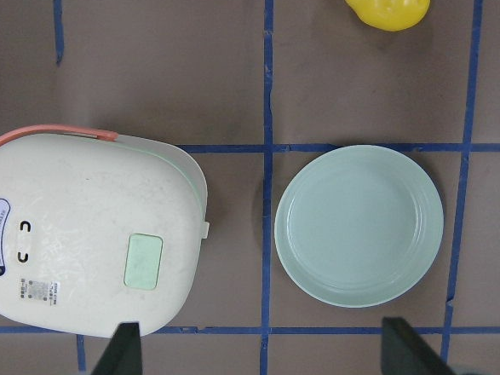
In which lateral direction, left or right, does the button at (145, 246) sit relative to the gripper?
Left.
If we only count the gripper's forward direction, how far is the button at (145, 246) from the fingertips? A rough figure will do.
15 centimeters.
